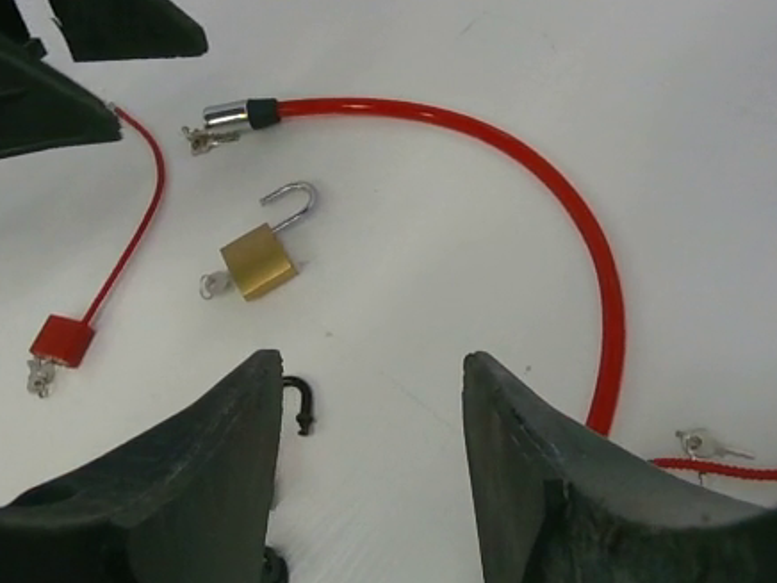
Question: If the camera were rotated 180 degrees about its viewing axis, would the brass padlock appear to the left of the gripper?
Answer: no

Question: After a horizontal flip of this frame, like a selfie preview, where would the brass padlock appear: left or right?
Answer: right

